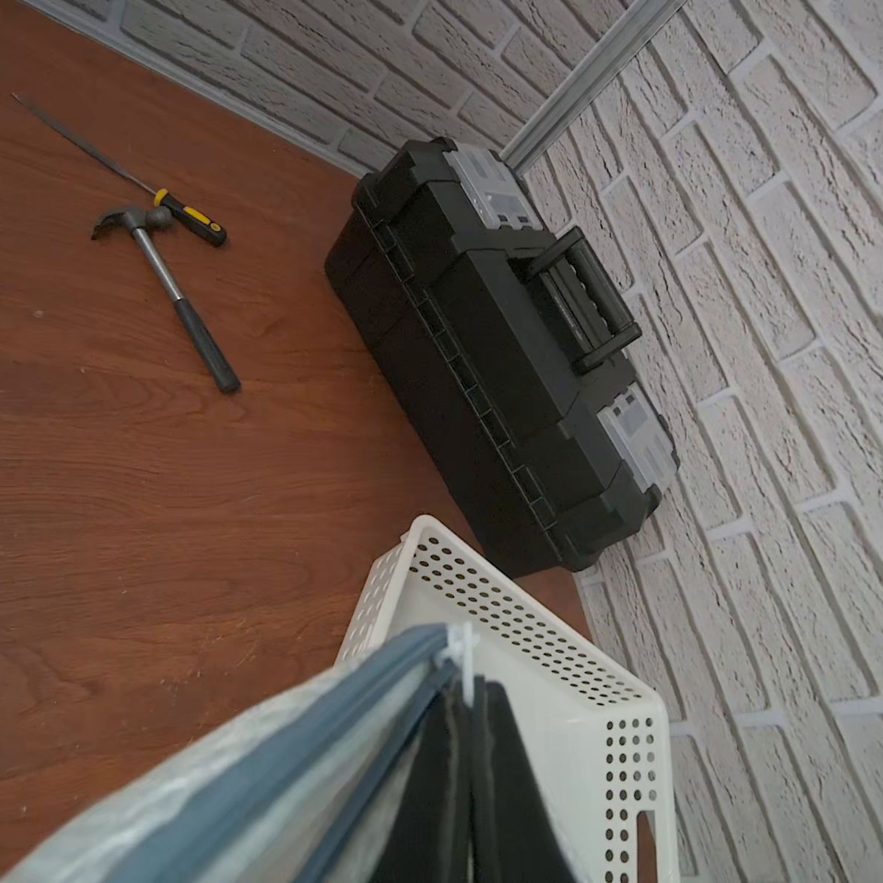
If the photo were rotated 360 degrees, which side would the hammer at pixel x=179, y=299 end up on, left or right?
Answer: left
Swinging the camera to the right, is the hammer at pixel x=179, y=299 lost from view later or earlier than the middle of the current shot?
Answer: earlier
